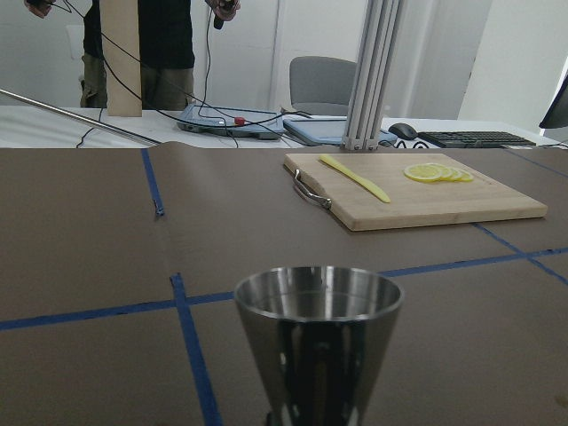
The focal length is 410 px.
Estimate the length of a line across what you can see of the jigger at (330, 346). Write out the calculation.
Physical size ≈ 6.1 cm
Endpoints: (249, 346), (387, 346)
Size in pixels = 387 − 249 = 138 px
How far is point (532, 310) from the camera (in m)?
0.388
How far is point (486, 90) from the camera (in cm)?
231.6
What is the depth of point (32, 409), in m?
0.241
